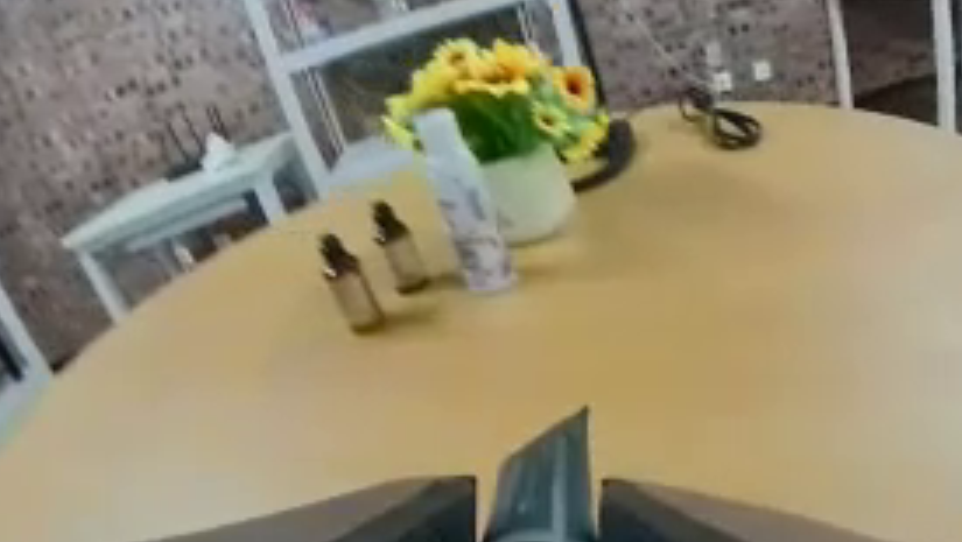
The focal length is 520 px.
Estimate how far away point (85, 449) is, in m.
0.339
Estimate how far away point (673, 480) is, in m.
0.212
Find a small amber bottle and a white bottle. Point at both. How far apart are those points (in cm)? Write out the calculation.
Small amber bottle: at (393, 236), depth ≈ 42.8 cm
White bottle: at (456, 176), depth ≈ 37.2 cm
Gap across the image ≈ 7.7 cm
Depth gap = 42.8 − 37.2 = 5.6 cm
Straight-line distance = √(gap across the image² + depth gap²) = √(7.7² + 5.6²) = 9.5 cm
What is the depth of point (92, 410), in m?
0.393
